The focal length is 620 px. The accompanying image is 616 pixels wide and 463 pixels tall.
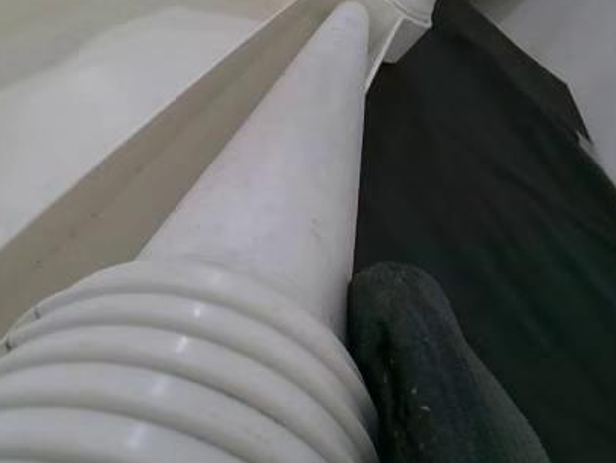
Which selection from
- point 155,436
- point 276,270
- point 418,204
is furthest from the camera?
point 418,204

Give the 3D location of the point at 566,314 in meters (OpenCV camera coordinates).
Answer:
(0.149, 0.048, 0.363)

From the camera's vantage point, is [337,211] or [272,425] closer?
[272,425]

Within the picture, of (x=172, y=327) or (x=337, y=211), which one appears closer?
(x=172, y=327)

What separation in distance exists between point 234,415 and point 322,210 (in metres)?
0.05

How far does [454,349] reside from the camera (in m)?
0.07

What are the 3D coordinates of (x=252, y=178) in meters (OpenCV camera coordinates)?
(-0.009, -0.009, 0.101)

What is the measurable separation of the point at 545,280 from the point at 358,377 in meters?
0.33

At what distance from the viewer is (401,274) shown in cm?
8.7

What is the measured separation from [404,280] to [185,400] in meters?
0.04

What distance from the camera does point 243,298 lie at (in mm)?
67

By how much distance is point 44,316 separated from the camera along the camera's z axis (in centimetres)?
6.8

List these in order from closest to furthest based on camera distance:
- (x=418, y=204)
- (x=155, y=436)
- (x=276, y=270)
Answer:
(x=155, y=436) < (x=276, y=270) < (x=418, y=204)

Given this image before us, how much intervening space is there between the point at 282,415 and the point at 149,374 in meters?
0.01

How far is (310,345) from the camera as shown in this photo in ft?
0.22

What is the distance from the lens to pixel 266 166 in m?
0.11

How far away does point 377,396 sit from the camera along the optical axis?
0.07m

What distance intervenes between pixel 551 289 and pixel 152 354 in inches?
13.69

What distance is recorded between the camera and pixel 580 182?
21.24 inches

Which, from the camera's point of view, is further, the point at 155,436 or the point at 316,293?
the point at 316,293

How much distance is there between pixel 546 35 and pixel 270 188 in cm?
87.4

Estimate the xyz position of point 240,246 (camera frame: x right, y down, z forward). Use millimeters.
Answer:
(-9, 2, 83)

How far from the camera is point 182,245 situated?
0.269ft
